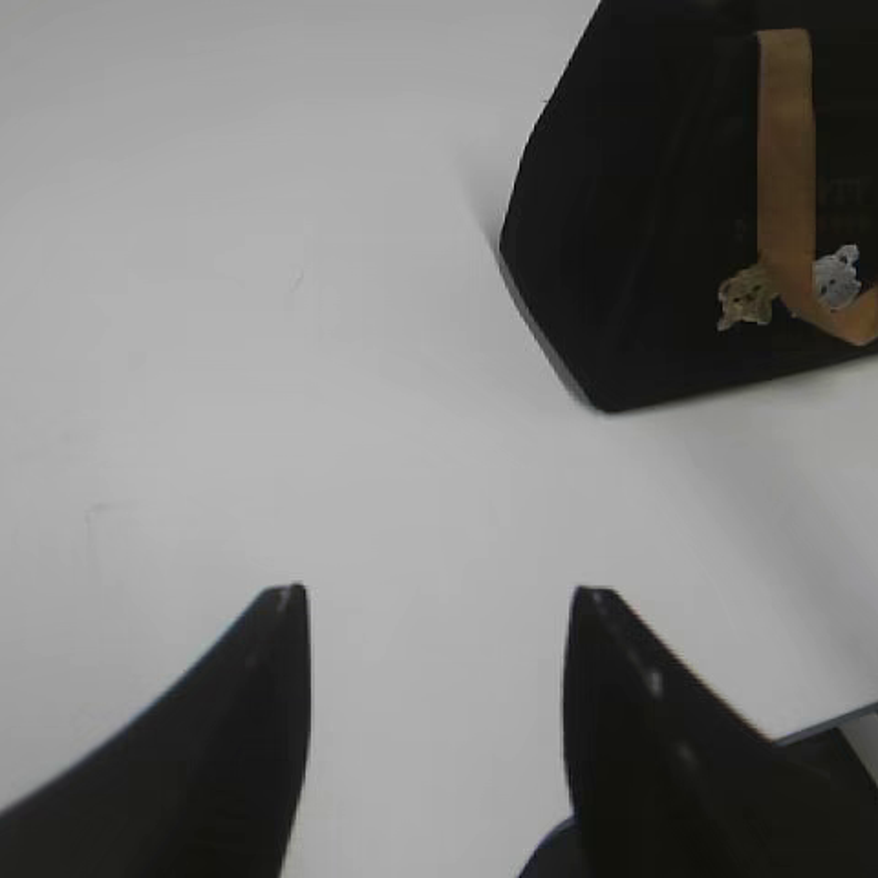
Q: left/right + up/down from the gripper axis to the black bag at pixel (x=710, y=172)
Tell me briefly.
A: It's 4.1 in to the right and 1.5 in up.
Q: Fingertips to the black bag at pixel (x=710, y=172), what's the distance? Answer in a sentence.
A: Measured from the fingertips, the black bag at pixel (x=710, y=172) is 10.8 in away.
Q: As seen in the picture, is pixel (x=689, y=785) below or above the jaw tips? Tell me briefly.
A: Pixel (x=689, y=785) appears below the jaw tips in the picture.
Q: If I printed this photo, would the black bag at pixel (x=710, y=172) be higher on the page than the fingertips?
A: Yep.
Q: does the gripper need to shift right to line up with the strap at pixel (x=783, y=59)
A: yep
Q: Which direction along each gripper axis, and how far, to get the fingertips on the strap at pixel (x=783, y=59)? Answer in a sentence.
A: It's 4.8 in to the right, 3.1 in up and 9.4 in forward.
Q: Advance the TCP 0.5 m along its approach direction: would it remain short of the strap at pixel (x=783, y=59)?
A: nope
